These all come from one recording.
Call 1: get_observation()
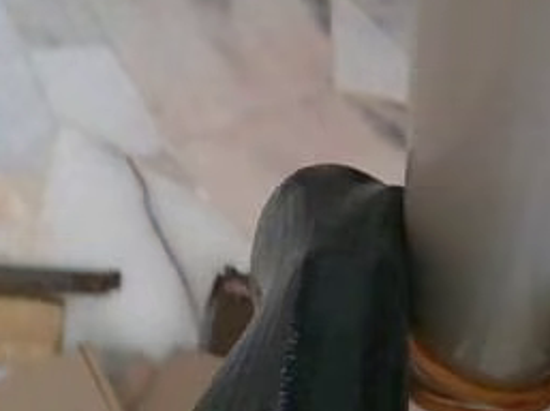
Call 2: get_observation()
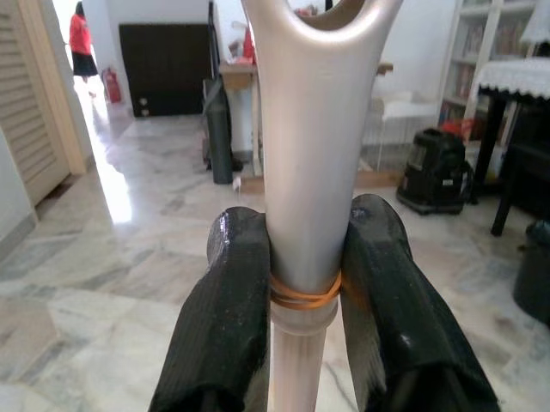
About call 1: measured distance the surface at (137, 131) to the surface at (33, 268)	9.2 in
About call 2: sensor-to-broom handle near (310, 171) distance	2.8 in
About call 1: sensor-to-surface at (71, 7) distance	45.5 in
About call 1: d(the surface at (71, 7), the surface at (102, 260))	14.8 in
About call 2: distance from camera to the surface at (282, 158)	2.8 in
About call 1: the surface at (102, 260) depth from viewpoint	37.7 in
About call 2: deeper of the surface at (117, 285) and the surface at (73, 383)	the surface at (117, 285)
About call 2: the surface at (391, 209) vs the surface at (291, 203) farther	the surface at (391, 209)
